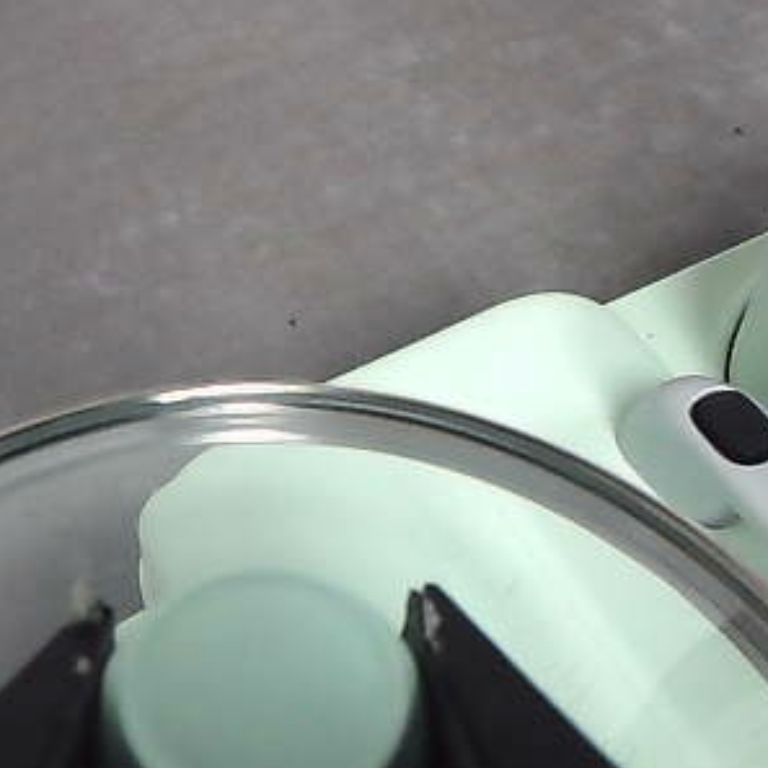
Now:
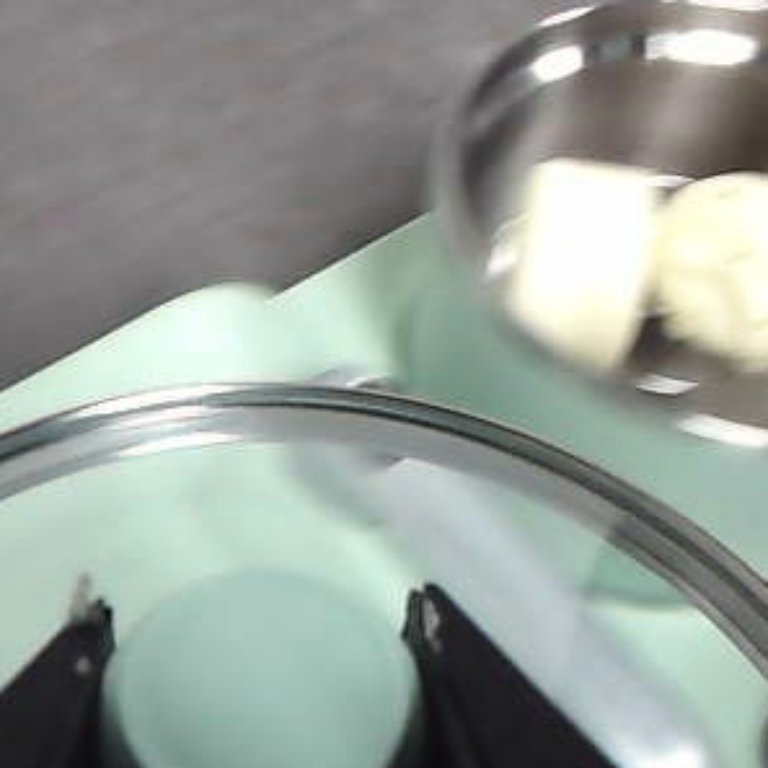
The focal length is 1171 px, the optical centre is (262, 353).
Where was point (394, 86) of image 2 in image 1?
[702, 113]
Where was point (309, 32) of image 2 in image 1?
[614, 57]
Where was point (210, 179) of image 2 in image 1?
[514, 195]
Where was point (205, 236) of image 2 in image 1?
[508, 249]
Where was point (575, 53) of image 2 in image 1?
out of view
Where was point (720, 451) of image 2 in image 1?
out of view
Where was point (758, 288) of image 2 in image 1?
out of view
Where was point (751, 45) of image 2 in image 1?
out of view
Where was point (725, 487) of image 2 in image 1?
out of view
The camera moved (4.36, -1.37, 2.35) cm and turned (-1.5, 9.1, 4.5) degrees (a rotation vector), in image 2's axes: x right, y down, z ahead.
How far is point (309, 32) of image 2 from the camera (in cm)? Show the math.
Match in image 1: (614, 57)
Lens distortion: small
Without the rotation = (614, 57) rotated by (1.5, -9.1, -4.5) degrees = (396, 15)
Shift in x = 396 - 309 = 87 px
Pixels from centre = 396 - 262 = 134 px
Depth = (focal length × move right - pixels from centre × move ahead) / shift = (1171 × 4.36 - 134 × 2.35) / 87 = (5105.56 - 314.9) / 87 = 4790.66 / 87 = 55.1 cm
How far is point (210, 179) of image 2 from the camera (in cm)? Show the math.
Match in image 1: (514, 195)
Lens distortion: small
Without the rotation = (514, 195) rotated by (1.5, -9.1, -4.5) degrees = (311, 155)
Shift in x = 311 - 210 = 101 px
Pixels from centre = 311 - 262 = 49 px
Depth = (focal length × move right - pixels from centre × move ahead) / shift = (1171 × 4.36 - 49 × 2.35) / 101 = (5105.56 - 115.15) / 101 = 4990.41 / 101 = 49.4 cm
